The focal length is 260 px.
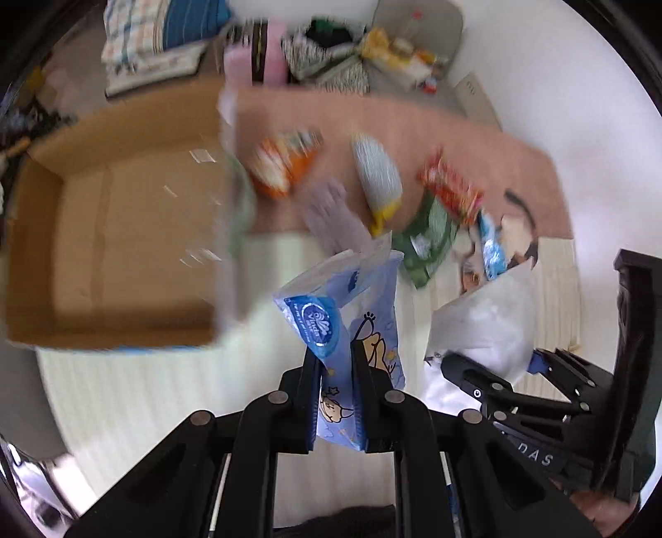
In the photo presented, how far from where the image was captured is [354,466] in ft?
0.904

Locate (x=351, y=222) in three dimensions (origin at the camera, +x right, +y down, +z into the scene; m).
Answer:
(0.023, -0.065, 0.286)

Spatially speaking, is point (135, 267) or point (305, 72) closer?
point (135, 267)

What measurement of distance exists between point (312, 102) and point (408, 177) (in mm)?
176

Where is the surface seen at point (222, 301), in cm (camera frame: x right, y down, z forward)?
(-11.8, 2.4, 25.8)

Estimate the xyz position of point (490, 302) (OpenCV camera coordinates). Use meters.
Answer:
(0.110, 0.016, 0.151)

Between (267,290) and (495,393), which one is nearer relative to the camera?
(495,393)

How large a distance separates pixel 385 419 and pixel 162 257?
11.22 inches

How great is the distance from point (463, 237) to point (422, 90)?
0.745 meters

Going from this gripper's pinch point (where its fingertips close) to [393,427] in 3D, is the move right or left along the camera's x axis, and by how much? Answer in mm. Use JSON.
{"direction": "right", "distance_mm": 18}

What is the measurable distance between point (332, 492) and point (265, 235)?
356 mm

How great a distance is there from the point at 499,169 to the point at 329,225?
1.187ft

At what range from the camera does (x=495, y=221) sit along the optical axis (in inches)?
13.90

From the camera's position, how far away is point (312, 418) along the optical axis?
71 millimetres

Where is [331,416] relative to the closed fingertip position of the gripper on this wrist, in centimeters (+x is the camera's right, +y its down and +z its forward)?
(0.0, 2.9, -2.4)

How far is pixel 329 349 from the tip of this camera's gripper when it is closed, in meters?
0.038

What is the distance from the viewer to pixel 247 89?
0.916 feet

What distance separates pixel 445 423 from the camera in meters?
0.063

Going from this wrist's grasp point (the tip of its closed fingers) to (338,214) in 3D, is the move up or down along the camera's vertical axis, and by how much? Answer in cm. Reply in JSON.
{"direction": "up", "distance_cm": 11.0}

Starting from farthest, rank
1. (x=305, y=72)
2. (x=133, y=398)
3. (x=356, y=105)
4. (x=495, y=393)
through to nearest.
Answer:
1. (x=305, y=72)
2. (x=356, y=105)
3. (x=133, y=398)
4. (x=495, y=393)

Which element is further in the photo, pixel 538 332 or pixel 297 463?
pixel 538 332

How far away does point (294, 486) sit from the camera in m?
0.256

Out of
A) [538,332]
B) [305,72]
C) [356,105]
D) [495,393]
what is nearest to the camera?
[495,393]

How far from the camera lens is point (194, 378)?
0.799ft

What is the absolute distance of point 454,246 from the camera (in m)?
0.330

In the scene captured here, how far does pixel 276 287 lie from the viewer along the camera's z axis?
0.896ft

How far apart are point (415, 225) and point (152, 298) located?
32.2 cm
